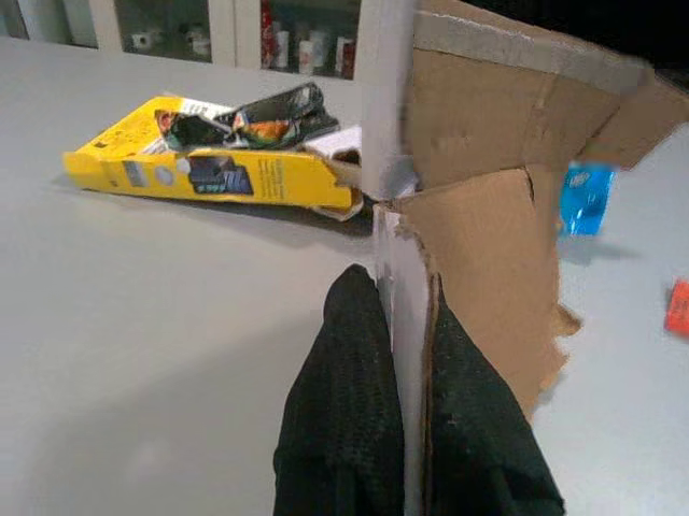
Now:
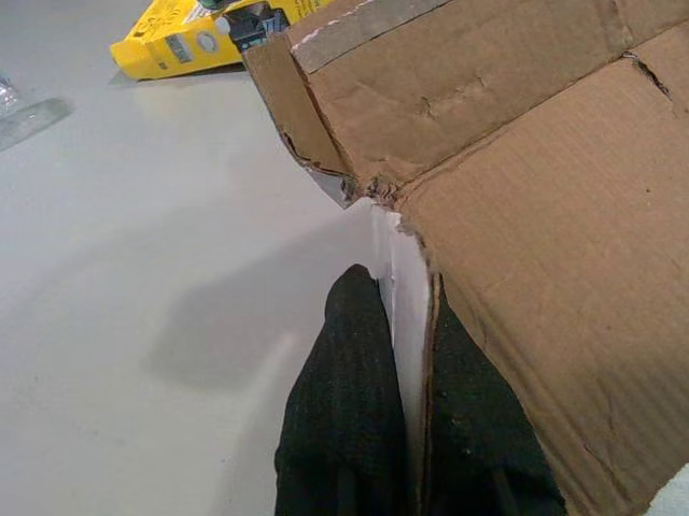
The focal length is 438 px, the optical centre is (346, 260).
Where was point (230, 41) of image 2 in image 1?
[188, 180]
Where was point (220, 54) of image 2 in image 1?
[175, 188]
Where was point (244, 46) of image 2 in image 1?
[201, 188]
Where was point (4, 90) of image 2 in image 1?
out of view
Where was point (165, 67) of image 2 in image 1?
[115, 184]
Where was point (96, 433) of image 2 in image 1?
out of view
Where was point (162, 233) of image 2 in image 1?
[38, 397]
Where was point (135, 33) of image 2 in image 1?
[96, 143]
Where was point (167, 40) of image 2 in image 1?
[124, 164]
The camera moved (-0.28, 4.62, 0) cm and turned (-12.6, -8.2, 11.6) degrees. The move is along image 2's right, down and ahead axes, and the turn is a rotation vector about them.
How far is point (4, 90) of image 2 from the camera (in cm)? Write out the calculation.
In image 1: out of view, so can't triangulate
Depth: about 27.8 cm
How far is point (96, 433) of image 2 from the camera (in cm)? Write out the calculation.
In image 1: out of view, so can't triangulate
Depth: about 13.5 cm
